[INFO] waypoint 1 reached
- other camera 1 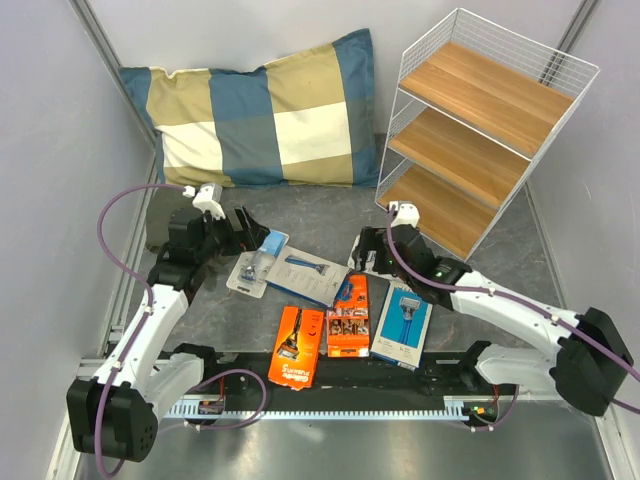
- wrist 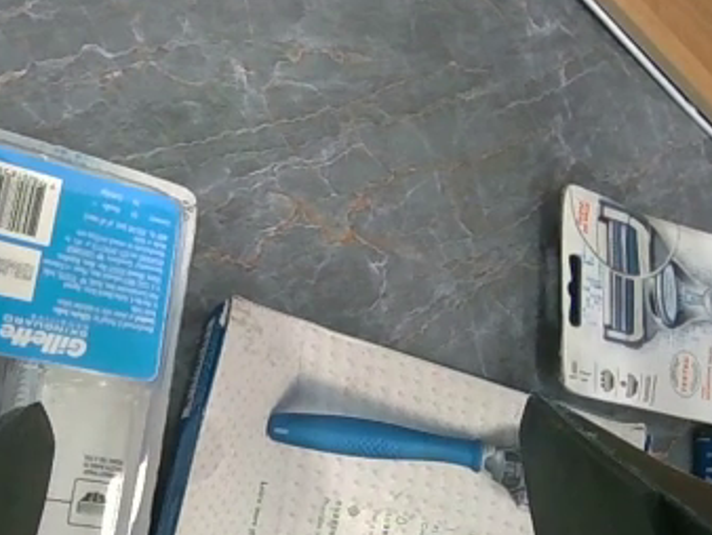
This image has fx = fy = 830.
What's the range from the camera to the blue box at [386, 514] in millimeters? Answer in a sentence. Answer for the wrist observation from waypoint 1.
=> Its depth is about 293 mm.
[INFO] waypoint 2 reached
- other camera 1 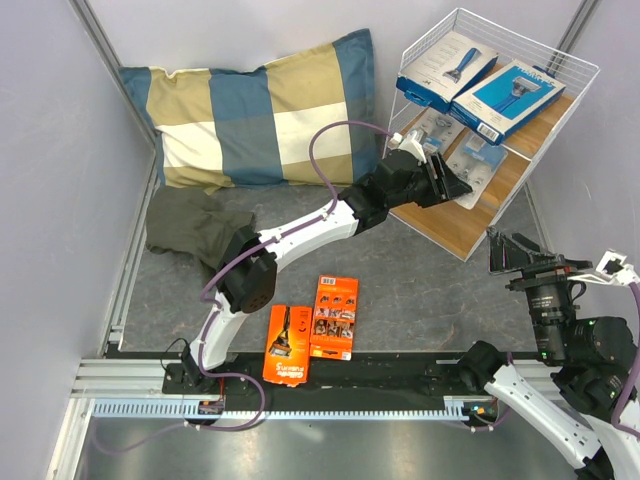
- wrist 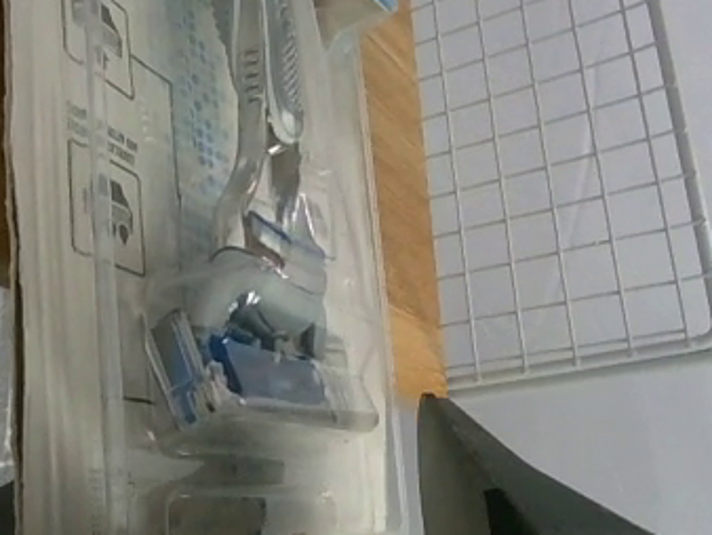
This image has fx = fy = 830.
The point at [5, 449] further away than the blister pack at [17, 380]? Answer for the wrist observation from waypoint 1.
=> nope
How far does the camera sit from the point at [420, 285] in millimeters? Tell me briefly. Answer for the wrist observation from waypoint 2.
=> Approximately 219 mm.
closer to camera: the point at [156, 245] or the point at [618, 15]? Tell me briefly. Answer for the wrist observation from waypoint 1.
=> The point at [156, 245].
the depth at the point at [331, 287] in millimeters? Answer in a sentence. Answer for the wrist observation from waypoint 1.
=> It's roughly 354 mm from the lens.
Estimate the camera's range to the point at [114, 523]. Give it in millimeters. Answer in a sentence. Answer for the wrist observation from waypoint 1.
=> The camera is 282 mm from the point at [114, 523].
